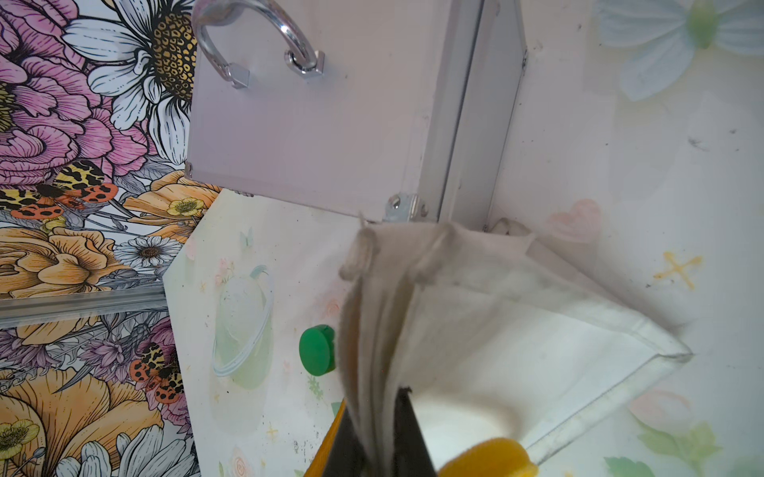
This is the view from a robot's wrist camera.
### how far r the fingers from the green disc seen at (318, 349)
Use cm.
Roughly 16.4 cm

### The silver metal case seen at (314, 124) is to the right of the end effector, true?
No

### Tell me the along-axis distance from the gripper's tips to the silver metal case seen at (314, 124). Use cm.
Roughly 12.7 cm

